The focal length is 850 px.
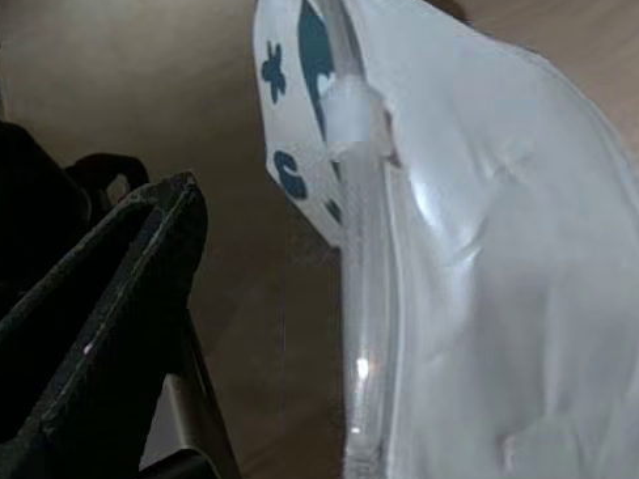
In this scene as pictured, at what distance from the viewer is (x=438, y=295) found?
4.28 inches

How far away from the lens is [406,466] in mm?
103

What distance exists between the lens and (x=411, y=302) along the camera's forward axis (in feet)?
0.355

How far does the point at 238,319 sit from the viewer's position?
140.1 centimetres

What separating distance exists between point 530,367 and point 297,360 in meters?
1.192

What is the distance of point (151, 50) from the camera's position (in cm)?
207.4

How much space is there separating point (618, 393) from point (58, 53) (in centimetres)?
234.0

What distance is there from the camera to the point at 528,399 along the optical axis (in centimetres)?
11.3

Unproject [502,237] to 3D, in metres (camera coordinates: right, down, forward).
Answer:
(0.026, 0.000, 0.116)

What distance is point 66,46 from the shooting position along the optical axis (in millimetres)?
2295

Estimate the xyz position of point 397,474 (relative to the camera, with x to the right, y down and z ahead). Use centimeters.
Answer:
(1.0, 2.8, 10.2)

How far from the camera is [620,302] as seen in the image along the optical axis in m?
0.124

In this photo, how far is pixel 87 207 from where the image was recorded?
1.900ft

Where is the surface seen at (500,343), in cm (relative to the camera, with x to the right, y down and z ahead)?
(2.4, 1.4, 11.1)

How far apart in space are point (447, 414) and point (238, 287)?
1.351m
